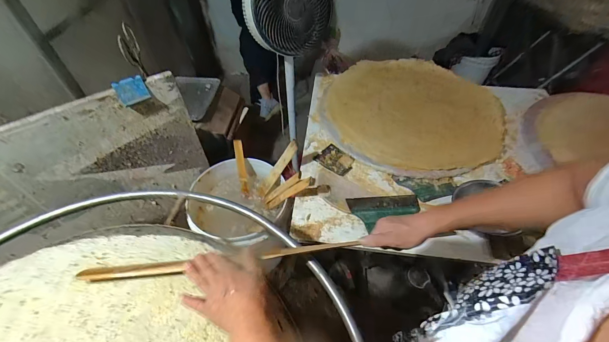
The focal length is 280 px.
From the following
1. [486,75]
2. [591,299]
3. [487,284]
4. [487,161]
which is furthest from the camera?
[486,75]

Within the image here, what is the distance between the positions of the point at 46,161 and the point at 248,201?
49.9cm

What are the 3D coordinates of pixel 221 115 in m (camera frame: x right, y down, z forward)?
(-0.391, -0.262, 1.315)

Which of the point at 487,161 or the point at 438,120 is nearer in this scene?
the point at 487,161

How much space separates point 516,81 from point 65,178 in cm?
267.2

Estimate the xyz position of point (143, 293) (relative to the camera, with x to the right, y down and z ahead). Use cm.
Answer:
(-25.8, 19.7, 44.9)

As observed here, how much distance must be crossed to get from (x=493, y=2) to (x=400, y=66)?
126.4 cm

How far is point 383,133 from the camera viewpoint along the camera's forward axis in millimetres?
948

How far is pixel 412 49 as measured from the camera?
210.5 centimetres

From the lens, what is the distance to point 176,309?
435 mm

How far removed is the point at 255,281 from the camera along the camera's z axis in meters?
0.406

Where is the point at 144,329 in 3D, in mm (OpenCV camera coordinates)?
(-239, 237, 417)

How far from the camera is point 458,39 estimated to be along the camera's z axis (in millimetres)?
2024

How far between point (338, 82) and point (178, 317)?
94.4 cm

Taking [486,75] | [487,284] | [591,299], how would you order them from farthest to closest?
[486,75]
[487,284]
[591,299]

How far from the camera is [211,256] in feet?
1.490

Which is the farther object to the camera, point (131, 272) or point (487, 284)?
point (131, 272)

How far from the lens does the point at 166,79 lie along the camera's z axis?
71.9 centimetres

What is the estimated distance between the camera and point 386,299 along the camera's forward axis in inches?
48.81

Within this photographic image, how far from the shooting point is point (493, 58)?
6.387 ft

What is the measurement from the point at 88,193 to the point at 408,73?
1.164 m

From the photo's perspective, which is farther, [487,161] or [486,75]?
[486,75]

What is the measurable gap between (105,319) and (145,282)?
0.223ft
